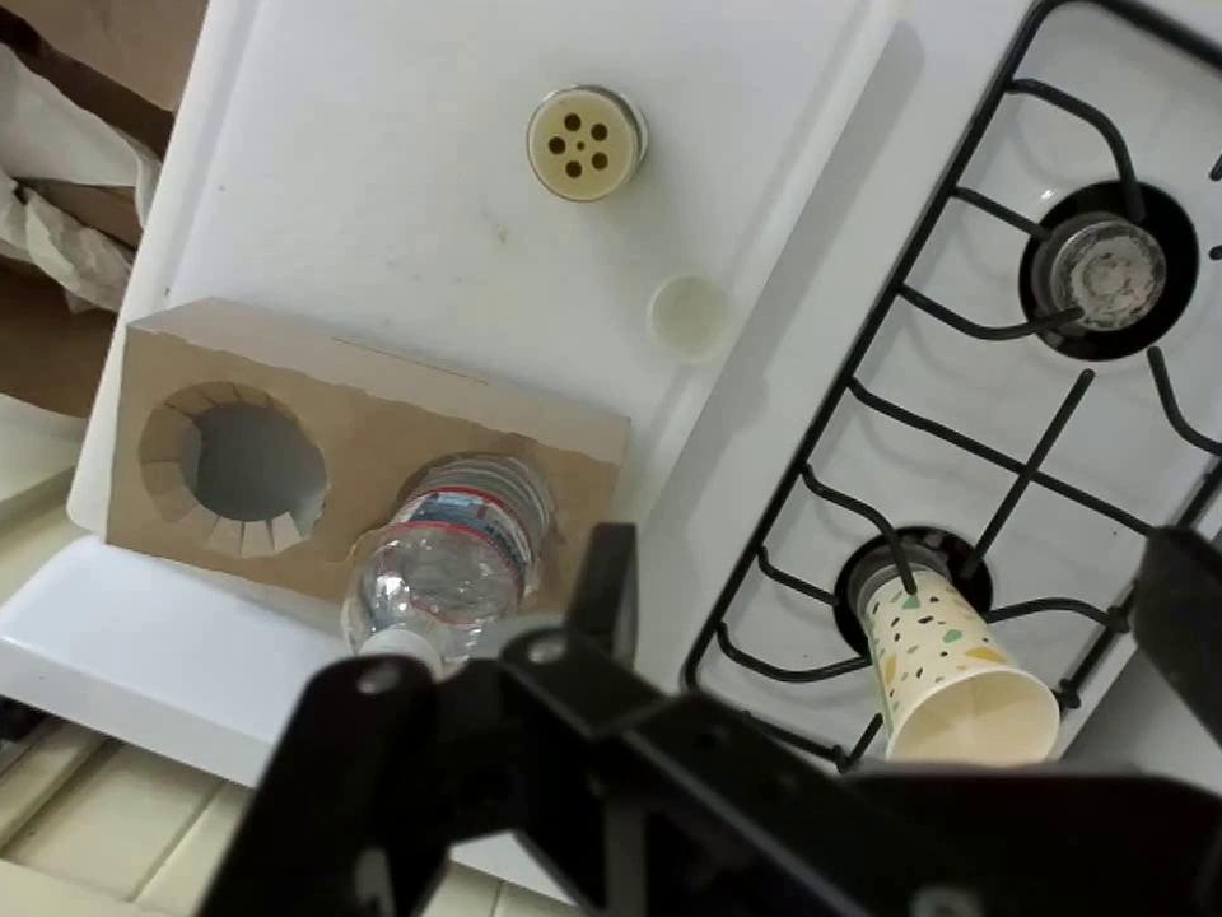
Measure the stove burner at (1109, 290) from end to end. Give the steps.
Actual size ≈ 9.9 cm
Edge pixels: (1109, 182), (1109, 359)
Size in the image = 359 − 182 = 177 px
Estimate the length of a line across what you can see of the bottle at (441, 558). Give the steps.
Actual size ≈ 6.1 cm
Edge pixels: (390, 521), (515, 613)
Size in the image = √((515 − 390)² + (613 − 521)²) = 155 px
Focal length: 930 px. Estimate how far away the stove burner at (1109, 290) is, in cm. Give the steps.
Depth = focal length × actual size / size in the image = 930 × 9.9 / 177 = 52.0 cm
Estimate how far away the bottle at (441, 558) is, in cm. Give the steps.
Depth = focal length × actual size / size in the image = 930 × 6.1 / 155 = 36.6 cm
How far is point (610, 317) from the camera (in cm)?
47.7
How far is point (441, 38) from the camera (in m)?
0.434
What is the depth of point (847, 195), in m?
0.495
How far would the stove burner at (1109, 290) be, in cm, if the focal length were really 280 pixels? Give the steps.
Depth = focal length × actual size / size in the image = 280 × 9.9 / 177 = 15.7 cm
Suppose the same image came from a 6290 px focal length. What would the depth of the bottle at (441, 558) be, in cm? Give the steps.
Depth = focal length × actual size / size in the image = 6290 × 6.1 / 155 = 247.5 cm
